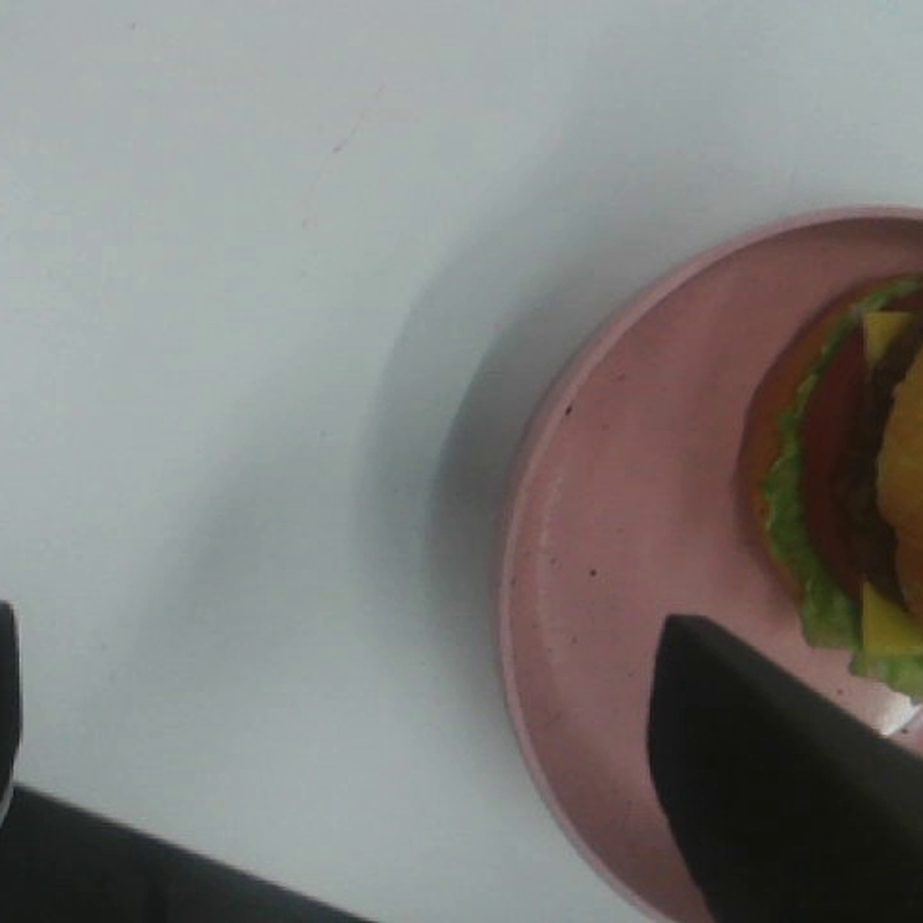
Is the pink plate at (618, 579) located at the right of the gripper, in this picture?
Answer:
Yes
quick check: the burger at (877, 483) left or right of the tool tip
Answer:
Right
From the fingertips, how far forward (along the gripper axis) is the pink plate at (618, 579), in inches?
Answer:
Roughly 5in
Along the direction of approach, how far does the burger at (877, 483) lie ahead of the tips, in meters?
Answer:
Roughly 0.11m
